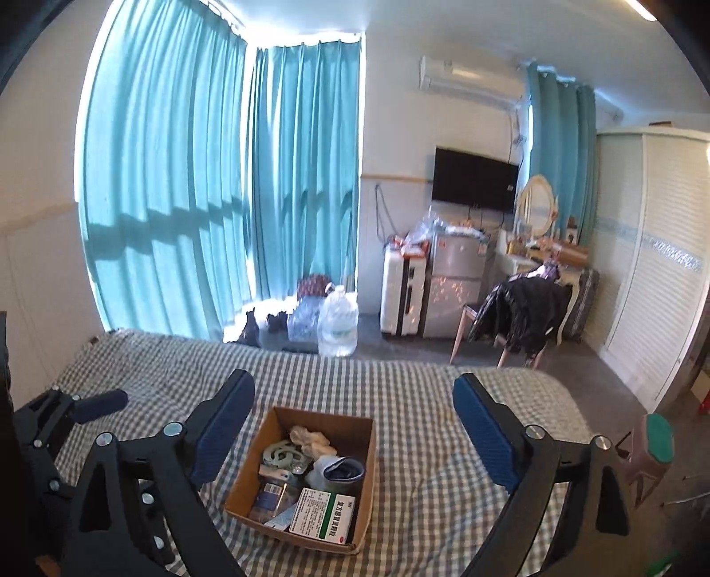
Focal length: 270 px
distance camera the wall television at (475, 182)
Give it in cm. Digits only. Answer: 186.5
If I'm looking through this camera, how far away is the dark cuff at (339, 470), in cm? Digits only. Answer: 32.8
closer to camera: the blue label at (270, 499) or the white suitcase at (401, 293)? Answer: blue label
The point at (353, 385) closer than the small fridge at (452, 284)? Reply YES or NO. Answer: YES.
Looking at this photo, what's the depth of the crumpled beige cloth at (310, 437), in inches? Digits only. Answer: 17.1
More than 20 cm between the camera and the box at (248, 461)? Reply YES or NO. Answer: YES.
